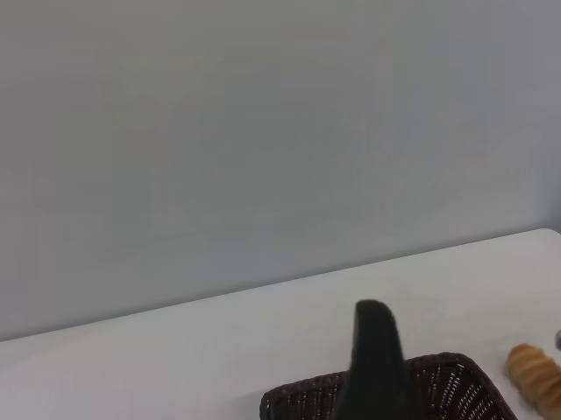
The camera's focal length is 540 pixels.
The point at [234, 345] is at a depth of 81.6cm.
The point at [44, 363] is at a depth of 76.7cm.
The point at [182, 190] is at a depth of 74.5cm.
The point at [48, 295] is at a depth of 78.2cm.
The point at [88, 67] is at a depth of 60.3cm.
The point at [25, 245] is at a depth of 71.7cm.
